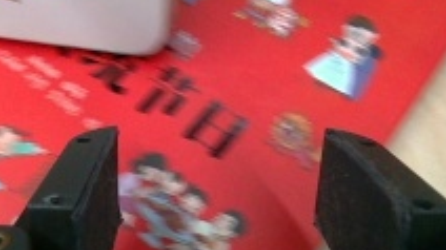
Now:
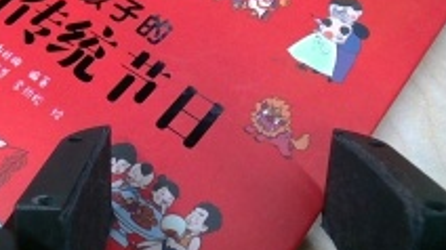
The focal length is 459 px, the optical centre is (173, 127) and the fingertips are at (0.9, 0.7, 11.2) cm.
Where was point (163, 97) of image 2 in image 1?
[191, 110]
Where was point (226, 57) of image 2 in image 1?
[249, 74]
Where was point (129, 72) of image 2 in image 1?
[159, 86]
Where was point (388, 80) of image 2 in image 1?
[398, 98]
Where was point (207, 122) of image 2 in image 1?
[232, 135]
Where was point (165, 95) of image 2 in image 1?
[193, 108]
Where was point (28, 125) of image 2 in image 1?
[65, 133]
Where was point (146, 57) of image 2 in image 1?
[174, 72]
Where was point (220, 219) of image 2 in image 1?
[245, 225]
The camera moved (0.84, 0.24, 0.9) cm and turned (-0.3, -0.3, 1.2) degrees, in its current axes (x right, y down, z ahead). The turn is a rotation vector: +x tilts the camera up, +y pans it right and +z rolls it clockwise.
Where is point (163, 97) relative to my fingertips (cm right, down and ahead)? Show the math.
Same point in image 1: (191, 110)
Lens distortion: small
Without the rotation = (191, 110) rotated by (0.3, 0.3, -1.2) degrees = (193, 107)
Shift in x = 193 - 163 = 30 px
Pixels from centre = 193 - 173 = 20 px
Depth = (focal length * move right - pixels from centre * move ahead) / shift = (459 * 0.84 - 20 * 0.9) / 30 = (385.56 - 18) / 30 = 367.56 / 30 = 12.3 cm
Right of the camera = (x - centre x) * depth / focal length = (163 - 173) * 12.3 / 459 = -0.3 cm
Down from the camera = (y - centre y) * depth / focal length = (97 - 127) * 12.3 / 459 = -0.8 cm
From the fingertips = (right, down, depth) - fingertips = (-0.3, -0.8, 12.3) - (0.9, 0.7, 11.2) = (-1.2, -1.5, 1.1) cm
Between the fingers? maybe
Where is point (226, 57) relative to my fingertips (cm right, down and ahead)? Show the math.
Same point in image 1: (249, 74)
Lens distortion: small
Without the rotation = (249, 74) rotated by (0.3, 0.3, -1.2) degrees = (250, 70)
Shift in x = 250 - 226 = 24 px
Pixels from centre = 250 - 173 = 77 px
Depth = (focal length * move right - pixels from centre * move ahead) / shift = (459 * 0.84 - 77 * 0.9) / 24 = (385.56 - 69.3) / 24 = 316.26 / 24 = 13.2 cm
Right of the camera = (x - centre x) * depth / focal length = (226 - 173) * 13.2 / 459 = 1.5 cm
Down from the camera = (y - centre y) * depth / focal length = (57 - 127) * 13.2 / 459 = -2.0 cm
From the fingertips = (right, down, depth) - fingertips = (1.5, -2.0, 13.2) - (0.9, 0.7, 11.2) = (0.6, -2.7, 2.0) cm
Between the fingers? no
